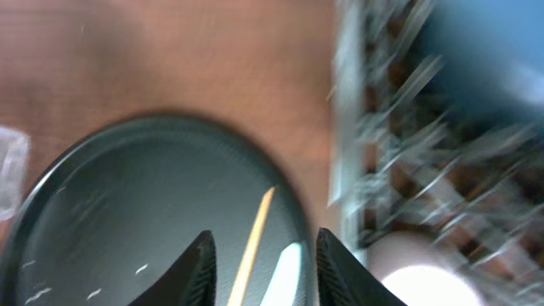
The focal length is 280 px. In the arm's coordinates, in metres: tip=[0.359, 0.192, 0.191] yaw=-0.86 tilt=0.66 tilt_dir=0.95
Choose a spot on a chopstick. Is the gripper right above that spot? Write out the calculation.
Chopstick: pixel (256, 238)
Spot straight below the gripper: (304, 225)
Gap right in the picture ≈ -0.049 m
Gap up in the picture ≈ -0.013 m
Picture right, in the arm's axes = (cos(yaw), sin(yaw)) = (cos(-0.86), sin(-0.86)) = (0.652, -0.758)
Picture up, in the arm's axes = (-sin(yaw), cos(yaw)) = (0.758, 0.652)
Move = gap right × picture right + gap up × picture up = -0.049 × (0.652, -0.758) + (-0.013) × (0.758, 0.652) = (-0.042, 0.029) m
New position = tip + move = (0.359, 0.192) + (-0.042, 0.029) = (0.317, 0.221) m
Distance to move = √((-0.042)² + 0.029²) = 0.051 m
Lined up (within 0.02 m)? 0.051 ≥ 0.02, so no
